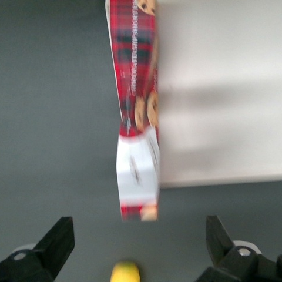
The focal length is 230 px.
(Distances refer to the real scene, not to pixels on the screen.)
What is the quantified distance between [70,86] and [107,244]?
26.4 cm

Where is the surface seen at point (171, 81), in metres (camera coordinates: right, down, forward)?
(0.039, -0.075, 0.287)

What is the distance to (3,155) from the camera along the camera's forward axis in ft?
1.153

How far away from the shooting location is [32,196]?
1.210 ft

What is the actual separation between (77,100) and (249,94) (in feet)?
0.740

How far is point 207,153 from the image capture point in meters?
0.315

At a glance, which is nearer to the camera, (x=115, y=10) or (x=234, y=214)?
(x=115, y=10)

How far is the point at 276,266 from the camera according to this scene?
94mm

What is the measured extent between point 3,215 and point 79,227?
0.409 feet

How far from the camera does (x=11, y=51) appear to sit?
0.998ft

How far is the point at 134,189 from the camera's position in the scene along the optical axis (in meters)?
0.227

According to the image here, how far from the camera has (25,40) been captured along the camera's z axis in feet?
0.979

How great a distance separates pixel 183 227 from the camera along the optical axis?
0.366 m

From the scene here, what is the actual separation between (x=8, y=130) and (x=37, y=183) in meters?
0.090

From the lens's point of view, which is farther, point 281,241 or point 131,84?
point 281,241

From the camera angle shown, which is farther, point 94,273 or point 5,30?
point 94,273

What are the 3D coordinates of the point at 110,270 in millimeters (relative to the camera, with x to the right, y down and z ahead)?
(-55, 233, 409)

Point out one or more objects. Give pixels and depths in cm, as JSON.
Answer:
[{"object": "box", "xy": [137, 117], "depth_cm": 21.2}]
